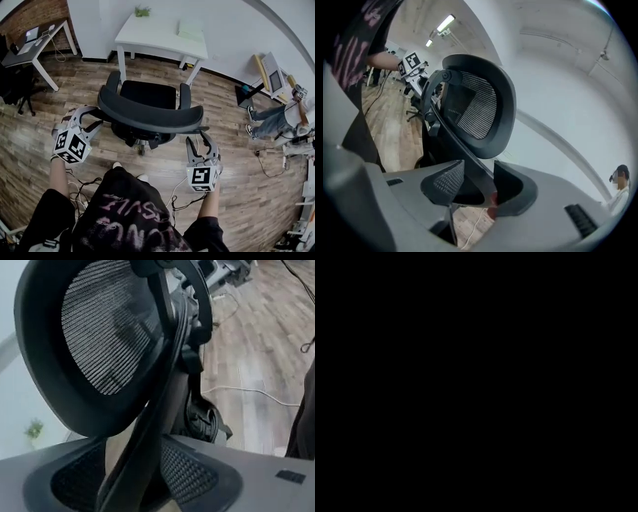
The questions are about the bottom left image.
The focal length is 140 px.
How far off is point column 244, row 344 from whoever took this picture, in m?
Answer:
The depth is 1.375 metres.
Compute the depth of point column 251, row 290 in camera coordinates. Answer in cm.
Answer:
Looks like 184.8 centimetres.
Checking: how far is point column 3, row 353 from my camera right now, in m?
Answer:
Roughly 0.721 metres from the viewpoint.
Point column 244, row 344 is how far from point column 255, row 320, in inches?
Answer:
Somewhere around 17.7 inches.
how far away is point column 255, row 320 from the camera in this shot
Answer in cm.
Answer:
Its depth is about 145.6 centimetres.
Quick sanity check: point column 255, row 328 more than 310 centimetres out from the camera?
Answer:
Nope
